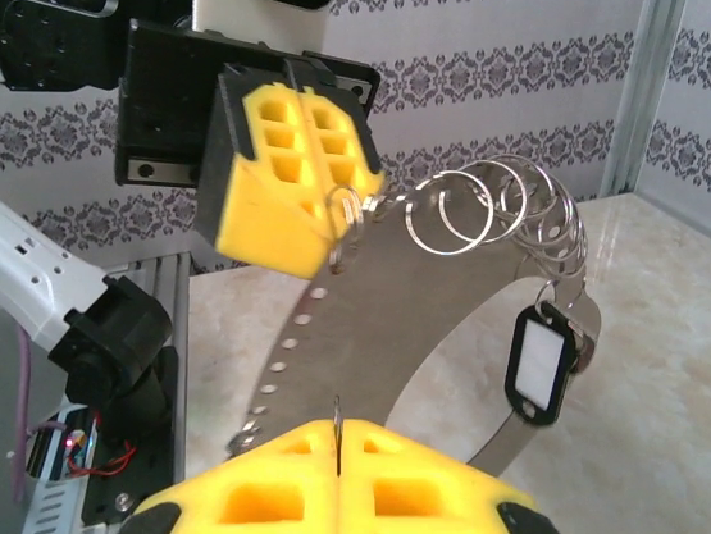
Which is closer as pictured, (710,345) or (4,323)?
(710,345)

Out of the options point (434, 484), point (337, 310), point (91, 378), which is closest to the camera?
point (434, 484)

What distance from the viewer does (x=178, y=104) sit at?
0.177m

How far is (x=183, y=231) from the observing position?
0.731 metres

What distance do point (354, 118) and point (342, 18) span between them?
1.739 ft

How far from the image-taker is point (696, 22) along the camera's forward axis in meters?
0.705

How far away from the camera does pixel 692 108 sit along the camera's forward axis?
736 mm

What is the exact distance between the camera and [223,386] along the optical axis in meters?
0.524

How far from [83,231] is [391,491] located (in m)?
0.735

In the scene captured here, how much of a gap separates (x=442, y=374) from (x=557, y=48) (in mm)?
522

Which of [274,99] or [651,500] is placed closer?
[274,99]

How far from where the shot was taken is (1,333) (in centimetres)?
61.0

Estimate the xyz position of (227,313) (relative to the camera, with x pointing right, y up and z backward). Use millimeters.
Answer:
(-160, -57, -625)

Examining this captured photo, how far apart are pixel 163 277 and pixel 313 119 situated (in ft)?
1.963

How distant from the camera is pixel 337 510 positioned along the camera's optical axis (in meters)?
0.063

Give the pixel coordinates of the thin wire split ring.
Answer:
[336, 237]

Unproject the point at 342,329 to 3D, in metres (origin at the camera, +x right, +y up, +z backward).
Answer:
(-0.004, -0.019, -0.152)

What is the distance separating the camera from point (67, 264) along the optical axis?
396mm
